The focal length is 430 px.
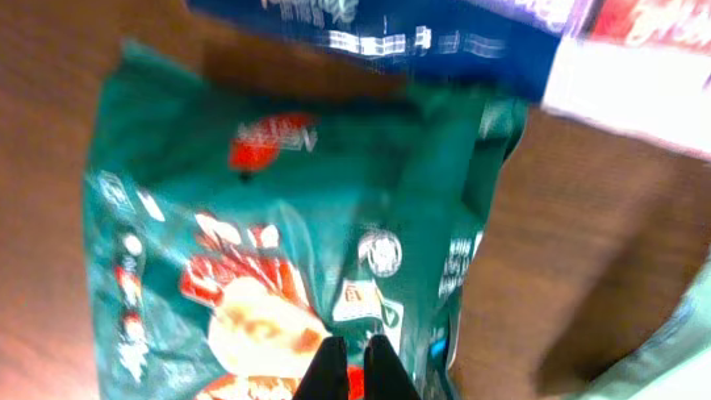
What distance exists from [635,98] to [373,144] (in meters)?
0.088

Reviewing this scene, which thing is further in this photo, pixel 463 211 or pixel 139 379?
pixel 139 379

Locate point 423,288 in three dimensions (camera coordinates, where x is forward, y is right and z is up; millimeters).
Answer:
(150, 24, -31)

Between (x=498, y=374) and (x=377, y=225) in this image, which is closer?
(x=377, y=225)

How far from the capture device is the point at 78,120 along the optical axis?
29.9 cm

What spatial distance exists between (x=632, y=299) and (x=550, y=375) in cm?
5.3

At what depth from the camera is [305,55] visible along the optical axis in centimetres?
22.7

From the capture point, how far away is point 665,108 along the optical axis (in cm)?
12.7

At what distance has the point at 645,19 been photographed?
12.2 centimetres

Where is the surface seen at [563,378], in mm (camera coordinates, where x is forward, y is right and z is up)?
(200, 100, -86)

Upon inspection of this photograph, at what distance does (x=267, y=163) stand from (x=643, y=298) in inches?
6.79

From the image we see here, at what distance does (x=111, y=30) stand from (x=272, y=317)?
22.0 centimetres

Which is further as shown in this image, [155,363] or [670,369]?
[155,363]

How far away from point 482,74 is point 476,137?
0.073ft

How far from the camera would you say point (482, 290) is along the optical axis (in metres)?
0.209

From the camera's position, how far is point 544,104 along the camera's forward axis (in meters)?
0.144

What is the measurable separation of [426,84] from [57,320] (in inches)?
13.72

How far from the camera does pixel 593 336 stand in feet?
0.630

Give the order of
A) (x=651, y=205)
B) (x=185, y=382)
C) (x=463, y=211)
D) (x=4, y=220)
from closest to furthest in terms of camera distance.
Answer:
(x=463, y=211) < (x=651, y=205) < (x=185, y=382) < (x=4, y=220)

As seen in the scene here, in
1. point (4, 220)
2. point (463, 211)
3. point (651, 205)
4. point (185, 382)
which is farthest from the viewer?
point (4, 220)

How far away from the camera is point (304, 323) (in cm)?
17.7

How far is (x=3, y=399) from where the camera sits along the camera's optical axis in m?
0.389

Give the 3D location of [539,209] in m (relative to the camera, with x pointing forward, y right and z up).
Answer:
(0.194, 0.085, -0.005)
